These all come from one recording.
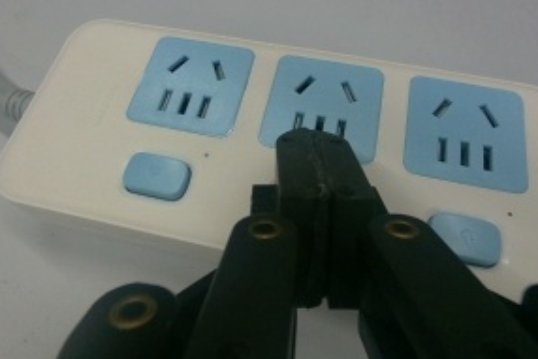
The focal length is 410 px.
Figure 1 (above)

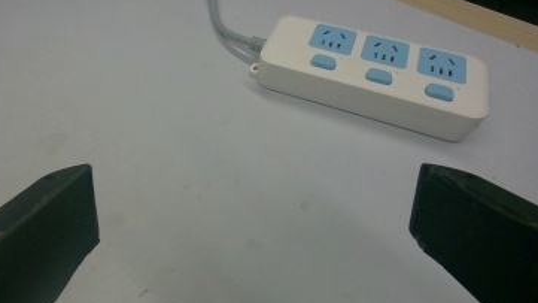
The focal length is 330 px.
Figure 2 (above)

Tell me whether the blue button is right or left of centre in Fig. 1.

left

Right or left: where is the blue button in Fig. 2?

right

